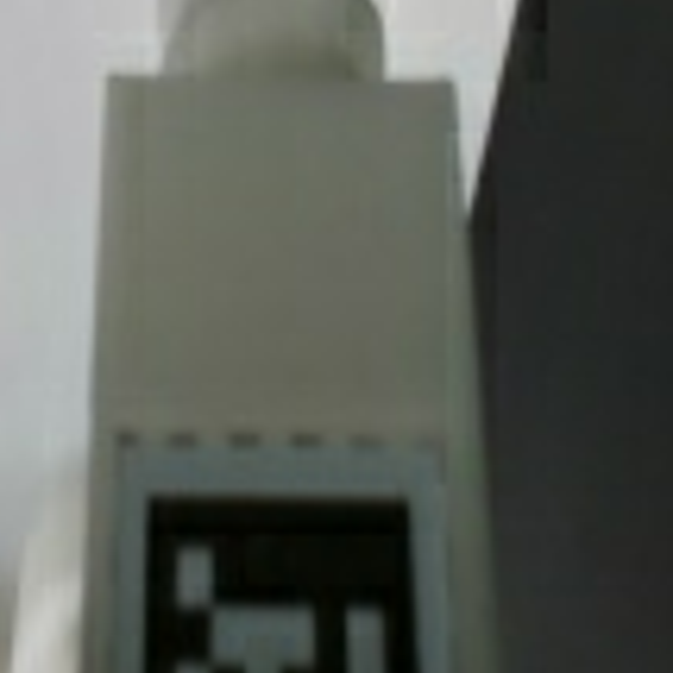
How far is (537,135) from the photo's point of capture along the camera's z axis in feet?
0.675

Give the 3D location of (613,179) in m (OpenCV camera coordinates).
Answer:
(0.056, -0.018, 0.211)

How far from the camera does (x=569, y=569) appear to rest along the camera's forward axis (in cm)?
23.4

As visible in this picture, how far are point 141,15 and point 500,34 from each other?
0.069m

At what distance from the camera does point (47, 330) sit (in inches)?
7.73

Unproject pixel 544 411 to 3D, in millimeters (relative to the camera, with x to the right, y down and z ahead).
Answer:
(44, 9, 223)

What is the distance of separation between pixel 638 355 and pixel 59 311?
123 mm

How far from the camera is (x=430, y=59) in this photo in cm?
19.6

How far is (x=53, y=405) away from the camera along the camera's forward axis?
0.201m

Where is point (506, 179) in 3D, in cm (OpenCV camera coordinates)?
(3.4, -1.8, 20.7)

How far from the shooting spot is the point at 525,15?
0.199 metres

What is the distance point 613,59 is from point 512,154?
21mm

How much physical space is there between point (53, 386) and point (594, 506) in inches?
4.73

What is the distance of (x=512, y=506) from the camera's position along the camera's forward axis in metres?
0.227

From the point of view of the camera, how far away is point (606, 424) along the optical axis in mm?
226

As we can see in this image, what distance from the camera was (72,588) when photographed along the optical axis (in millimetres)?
204
